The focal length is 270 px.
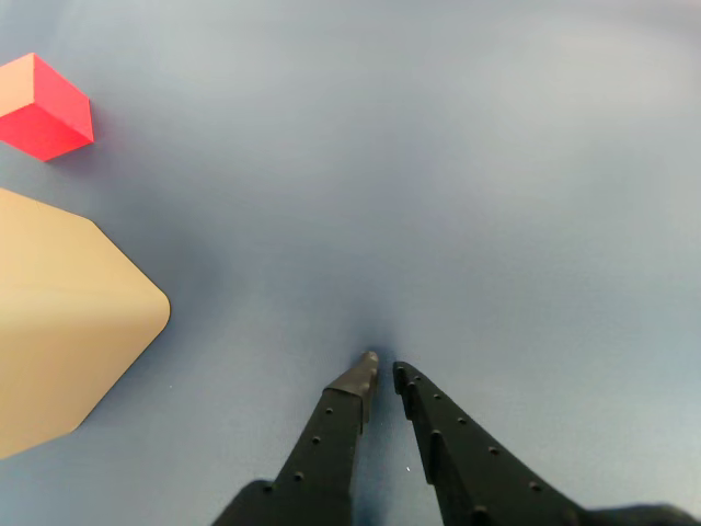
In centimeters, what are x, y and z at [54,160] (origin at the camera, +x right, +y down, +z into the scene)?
(-16.9, -6.0, 15.5)

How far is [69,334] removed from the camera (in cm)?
9.3

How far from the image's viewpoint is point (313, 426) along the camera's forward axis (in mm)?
82

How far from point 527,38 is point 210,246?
201 mm

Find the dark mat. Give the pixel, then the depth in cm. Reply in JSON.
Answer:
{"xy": [460, 186], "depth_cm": 13.5}

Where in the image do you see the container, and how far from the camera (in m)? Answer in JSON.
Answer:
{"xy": [67, 319], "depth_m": 0.089}

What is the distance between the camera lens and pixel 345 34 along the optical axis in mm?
150

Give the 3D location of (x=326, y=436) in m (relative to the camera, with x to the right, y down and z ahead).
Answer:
(-0.005, 0.050, 0.077)

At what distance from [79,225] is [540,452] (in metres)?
0.245

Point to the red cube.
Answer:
(44, 111)

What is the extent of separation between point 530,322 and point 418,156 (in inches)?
3.82

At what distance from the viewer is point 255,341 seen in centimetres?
13.4

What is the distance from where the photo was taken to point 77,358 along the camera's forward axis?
0.103m

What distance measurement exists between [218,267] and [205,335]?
35mm

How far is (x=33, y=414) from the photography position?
10.2 centimetres

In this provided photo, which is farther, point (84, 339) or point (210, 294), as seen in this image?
point (210, 294)

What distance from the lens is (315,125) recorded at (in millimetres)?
145

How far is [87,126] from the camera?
15.2 centimetres

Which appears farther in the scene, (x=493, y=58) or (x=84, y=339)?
(x=493, y=58)
